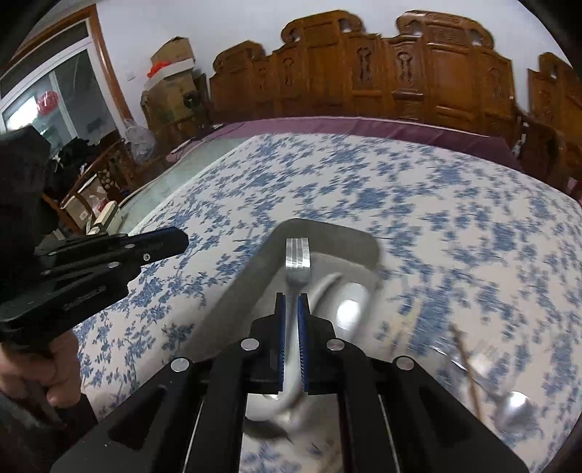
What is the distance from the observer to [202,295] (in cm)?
27.8

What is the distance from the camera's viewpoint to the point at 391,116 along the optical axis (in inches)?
36.07

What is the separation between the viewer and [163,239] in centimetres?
14.0

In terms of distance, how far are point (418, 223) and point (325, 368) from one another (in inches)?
10.89

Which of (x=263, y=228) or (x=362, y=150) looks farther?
(x=362, y=150)

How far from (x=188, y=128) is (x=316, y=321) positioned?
74.46 inches

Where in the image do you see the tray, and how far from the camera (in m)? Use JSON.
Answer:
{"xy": [327, 233], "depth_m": 0.248}

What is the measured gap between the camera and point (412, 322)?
191mm

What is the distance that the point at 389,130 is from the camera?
0.800 metres

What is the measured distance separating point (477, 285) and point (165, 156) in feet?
6.269

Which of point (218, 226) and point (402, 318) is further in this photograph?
point (218, 226)

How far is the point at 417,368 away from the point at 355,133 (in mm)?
957

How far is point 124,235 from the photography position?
134 mm

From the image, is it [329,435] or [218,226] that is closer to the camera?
[329,435]

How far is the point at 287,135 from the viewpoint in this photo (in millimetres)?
636

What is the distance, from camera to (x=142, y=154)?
1.397m

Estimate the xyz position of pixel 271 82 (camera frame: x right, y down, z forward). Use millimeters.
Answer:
(-119, -1074, 1192)

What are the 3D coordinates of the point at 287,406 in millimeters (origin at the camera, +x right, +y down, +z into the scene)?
(-2, 143, 163)

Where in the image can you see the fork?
(297, 262)
